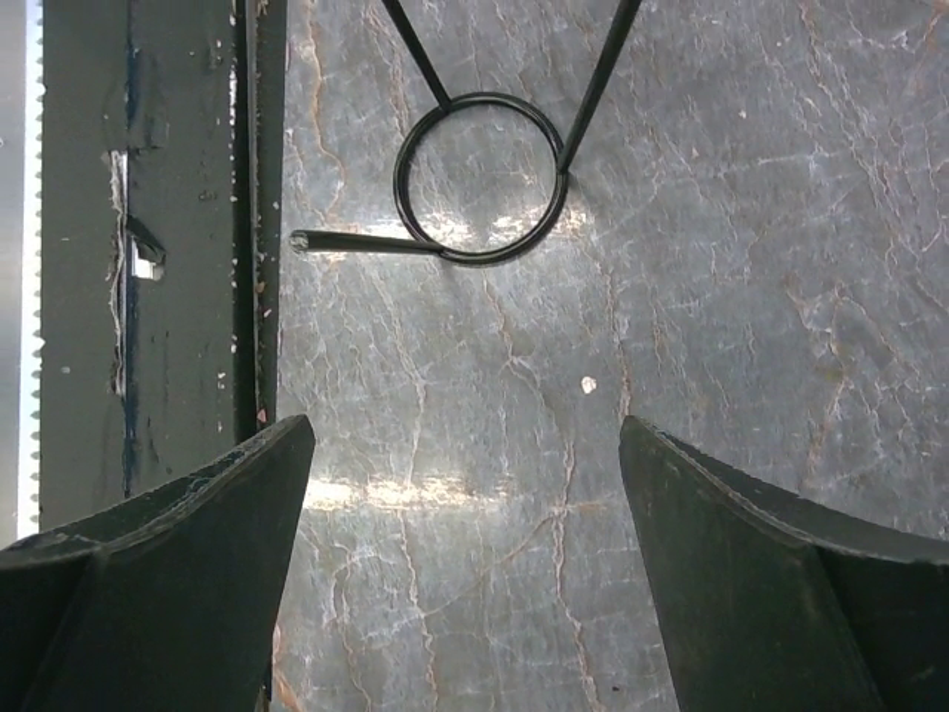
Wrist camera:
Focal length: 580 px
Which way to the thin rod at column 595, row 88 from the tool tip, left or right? right
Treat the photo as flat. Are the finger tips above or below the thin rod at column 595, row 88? below
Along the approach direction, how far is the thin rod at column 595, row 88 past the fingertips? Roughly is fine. around 4 inches
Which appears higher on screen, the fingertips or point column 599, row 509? the fingertips
